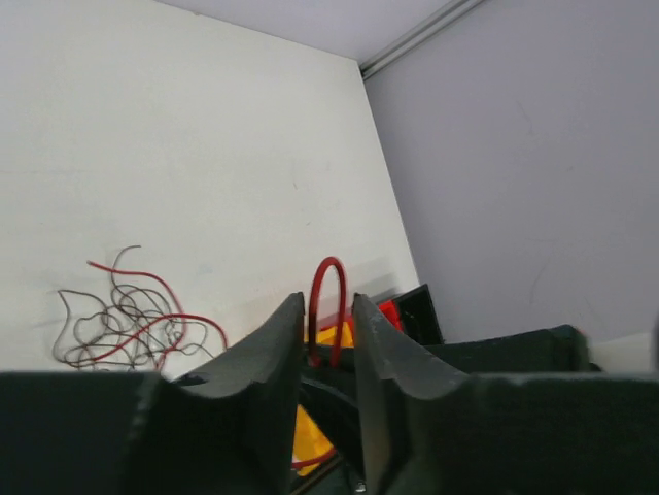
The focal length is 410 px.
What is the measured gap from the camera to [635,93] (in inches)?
25.15

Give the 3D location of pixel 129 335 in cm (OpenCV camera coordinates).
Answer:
(-23.1, 9.3, 45.8)

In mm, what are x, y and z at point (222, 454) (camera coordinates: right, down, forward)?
(-17, 32, 64)

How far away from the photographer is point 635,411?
0.03 m

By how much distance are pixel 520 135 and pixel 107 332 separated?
75.2 cm

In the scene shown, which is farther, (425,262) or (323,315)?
(425,262)

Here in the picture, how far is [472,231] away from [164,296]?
62.7cm

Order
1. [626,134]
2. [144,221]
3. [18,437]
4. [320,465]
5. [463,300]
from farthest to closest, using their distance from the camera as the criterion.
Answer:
[463,300] → [626,134] → [320,465] → [144,221] → [18,437]

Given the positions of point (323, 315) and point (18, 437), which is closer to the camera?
point (18, 437)

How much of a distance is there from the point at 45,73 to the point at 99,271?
23.4 cm

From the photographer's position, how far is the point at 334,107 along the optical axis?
811 mm

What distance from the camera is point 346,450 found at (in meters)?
0.19

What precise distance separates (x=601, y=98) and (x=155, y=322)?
0.77 meters

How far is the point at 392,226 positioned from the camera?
0.86 meters

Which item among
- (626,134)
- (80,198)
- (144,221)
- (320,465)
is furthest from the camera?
(626,134)

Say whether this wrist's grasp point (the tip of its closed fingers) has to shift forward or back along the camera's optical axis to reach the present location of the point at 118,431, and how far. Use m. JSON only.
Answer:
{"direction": "back", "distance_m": 0.111}

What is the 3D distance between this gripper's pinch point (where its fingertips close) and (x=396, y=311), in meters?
0.57

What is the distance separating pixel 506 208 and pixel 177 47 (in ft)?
2.13

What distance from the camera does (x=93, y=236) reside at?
1.491 ft

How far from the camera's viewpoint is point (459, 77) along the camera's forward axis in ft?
2.68

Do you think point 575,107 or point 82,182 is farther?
point 575,107

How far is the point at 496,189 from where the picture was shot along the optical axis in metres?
0.81

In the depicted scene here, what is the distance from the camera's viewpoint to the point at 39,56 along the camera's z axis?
1.491 ft

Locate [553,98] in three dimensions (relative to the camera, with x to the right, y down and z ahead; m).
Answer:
(0.397, -0.278, 0.716)

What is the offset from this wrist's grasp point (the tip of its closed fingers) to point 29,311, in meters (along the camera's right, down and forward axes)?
(-0.301, 0.041, 0.249)

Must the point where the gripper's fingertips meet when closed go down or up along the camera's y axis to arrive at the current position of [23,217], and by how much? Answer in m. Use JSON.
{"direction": "up", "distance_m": 0.055}

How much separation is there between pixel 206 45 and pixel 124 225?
32.5 centimetres
